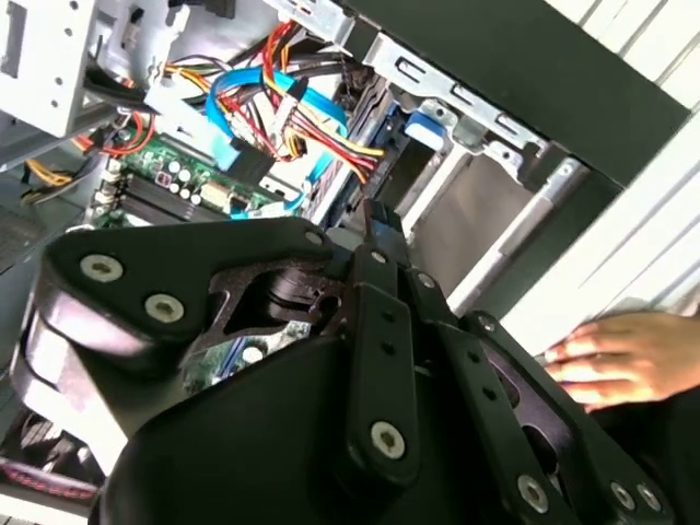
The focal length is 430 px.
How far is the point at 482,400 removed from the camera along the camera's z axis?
8.2 centimetres

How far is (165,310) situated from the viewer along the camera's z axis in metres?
0.07

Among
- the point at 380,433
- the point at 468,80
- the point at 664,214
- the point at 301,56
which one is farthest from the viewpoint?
the point at 664,214

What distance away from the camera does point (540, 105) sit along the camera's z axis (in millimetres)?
166

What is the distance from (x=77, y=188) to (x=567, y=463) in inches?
15.82

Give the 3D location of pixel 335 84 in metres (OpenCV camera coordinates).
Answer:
(-0.010, -0.130, 0.319)

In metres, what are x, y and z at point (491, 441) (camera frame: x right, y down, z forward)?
(0.024, 0.031, 0.073)

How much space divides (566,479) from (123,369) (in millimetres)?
89

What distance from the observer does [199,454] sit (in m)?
0.06

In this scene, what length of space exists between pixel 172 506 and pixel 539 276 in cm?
19.0

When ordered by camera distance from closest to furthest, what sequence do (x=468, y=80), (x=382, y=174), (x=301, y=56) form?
1. (x=468, y=80)
2. (x=382, y=174)
3. (x=301, y=56)

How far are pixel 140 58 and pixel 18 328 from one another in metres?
0.25

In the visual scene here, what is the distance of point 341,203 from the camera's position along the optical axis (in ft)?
0.70

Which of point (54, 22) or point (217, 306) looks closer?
point (217, 306)

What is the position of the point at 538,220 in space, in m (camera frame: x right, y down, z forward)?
(0.086, -0.018, 0.194)

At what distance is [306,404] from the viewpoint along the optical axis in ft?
0.24

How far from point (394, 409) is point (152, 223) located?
13.58 inches

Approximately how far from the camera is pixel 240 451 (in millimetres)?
61

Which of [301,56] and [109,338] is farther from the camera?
[301,56]

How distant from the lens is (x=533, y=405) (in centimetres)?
10.4

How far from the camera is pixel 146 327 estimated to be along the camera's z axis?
2.59 inches

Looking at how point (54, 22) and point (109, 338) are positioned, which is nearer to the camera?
point (109, 338)
